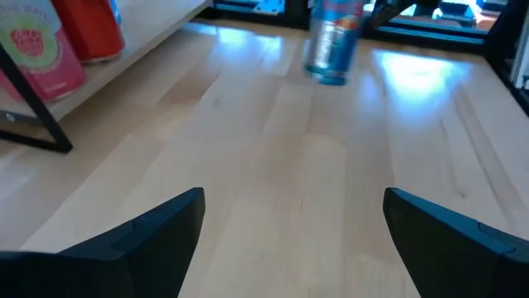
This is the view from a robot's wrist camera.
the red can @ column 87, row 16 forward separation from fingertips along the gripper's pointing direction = 19.5 cm.
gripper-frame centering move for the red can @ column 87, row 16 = Left by 18.9 cm; up by 9.2 cm.
